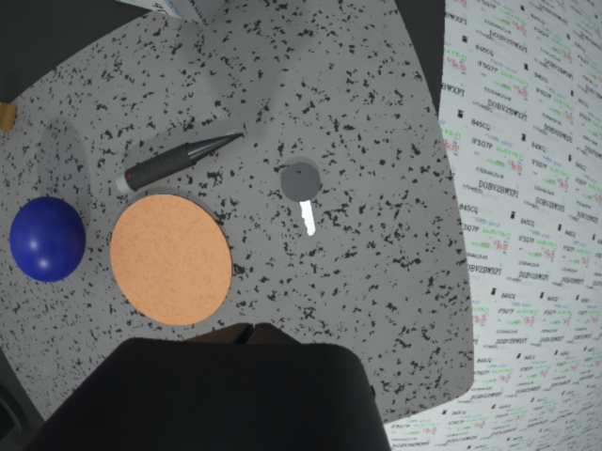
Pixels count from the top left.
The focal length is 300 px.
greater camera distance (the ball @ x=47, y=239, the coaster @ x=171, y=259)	the coaster
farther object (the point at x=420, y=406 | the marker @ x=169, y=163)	the point at x=420, y=406
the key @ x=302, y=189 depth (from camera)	0.206 m
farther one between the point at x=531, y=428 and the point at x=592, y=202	the point at x=531, y=428
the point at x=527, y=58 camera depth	0.931 m
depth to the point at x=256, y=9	0.187 m
